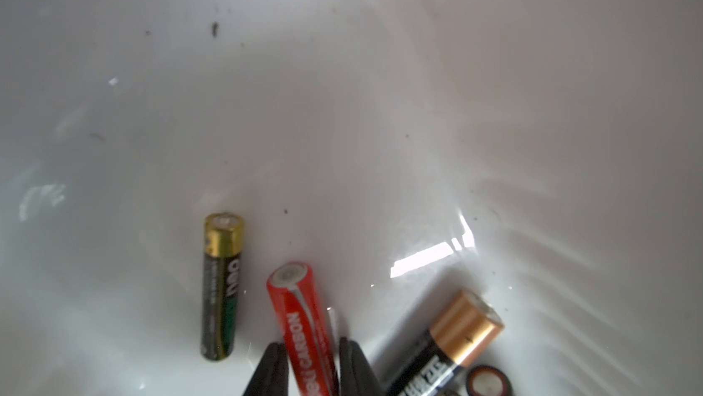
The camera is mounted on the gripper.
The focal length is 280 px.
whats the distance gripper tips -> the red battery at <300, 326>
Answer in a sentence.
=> The red battery at <300, 326> sits 0.8 inches from the gripper's fingertips.
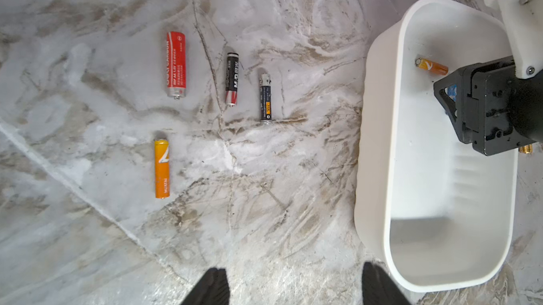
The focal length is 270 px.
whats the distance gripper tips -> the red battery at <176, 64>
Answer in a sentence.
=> The red battery at <176, 64> sits 7.0 inches from the gripper's fingertips.
